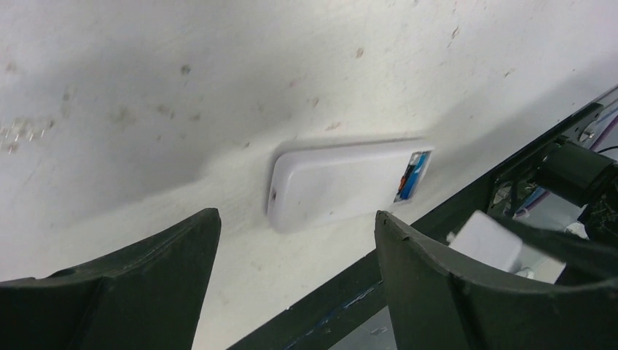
Can you tell how far point 496,173 is from the camera in mm?
Answer:
Close to 349 millimeters.
the depth at point 603,179 in mm?
Answer:
Depth: 333 millimeters.
How do point 124,122 and point 463,135 compare, which is closer to the camera?
Answer:
Point 124,122.
Does point 103,192 or point 264,168 sit farther from the camera?
Answer:
point 264,168
For this image, determine the depth of point 361,224. Answer in mm.
Answer:
270 millimeters, roughly.
